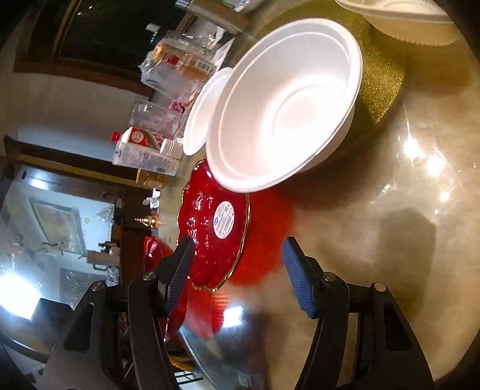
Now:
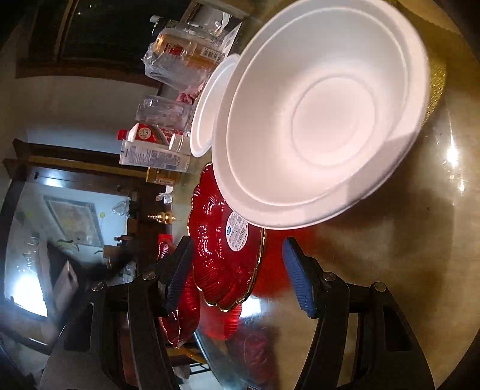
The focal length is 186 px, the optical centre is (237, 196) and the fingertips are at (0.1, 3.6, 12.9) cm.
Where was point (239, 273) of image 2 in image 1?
[225, 258]
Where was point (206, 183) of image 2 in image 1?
[196, 180]
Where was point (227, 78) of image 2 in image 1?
[221, 87]
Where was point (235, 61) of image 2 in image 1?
[227, 74]
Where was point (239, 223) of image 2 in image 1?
[226, 213]
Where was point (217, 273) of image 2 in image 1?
[205, 261]
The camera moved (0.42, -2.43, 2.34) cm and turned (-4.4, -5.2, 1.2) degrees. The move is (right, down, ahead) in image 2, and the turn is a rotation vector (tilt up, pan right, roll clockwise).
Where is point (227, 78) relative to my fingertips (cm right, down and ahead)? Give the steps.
Same point in image 1: (221, 87)
Lens distortion: too large to triangulate
Estimated depth ~ 20.2 cm
Right of the camera ~ -1.3 cm
Down from the camera ~ -15.1 cm
Offset = (right, down, depth) - fingertips = (-1.3, -15.1, 20.2) - (0.1, 3.6, 12.9) = (-1.4, -18.7, 7.3) cm
Between the fingers? no
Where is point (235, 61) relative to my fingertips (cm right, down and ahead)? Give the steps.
Same point in image 1: (227, 74)
Lens distortion: too large to triangulate
Estimated depth ~ 16.5 cm
Right of the camera ~ -0.3 cm
Down from the camera ~ -14.8 cm
Offset = (right, down, depth) - fingertips = (-0.3, -14.8, 16.5) - (0.1, 3.6, 12.9) = (-0.4, -18.4, 3.6) cm
Between the fingers? no
